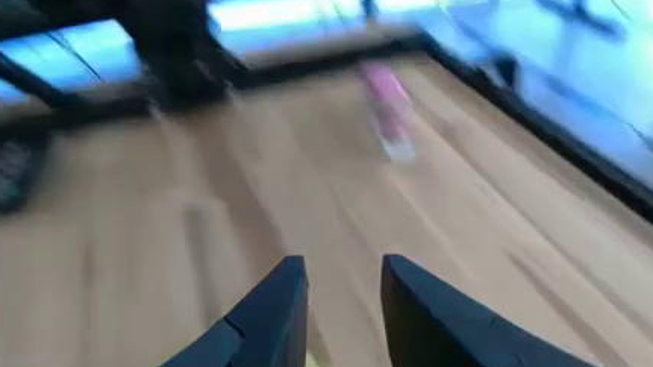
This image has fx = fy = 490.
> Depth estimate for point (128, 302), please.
421 mm
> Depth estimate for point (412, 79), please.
735 mm
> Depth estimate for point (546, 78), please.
2672 mm
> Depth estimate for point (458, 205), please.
503 mm
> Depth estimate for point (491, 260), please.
442 mm
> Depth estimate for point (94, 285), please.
440 mm
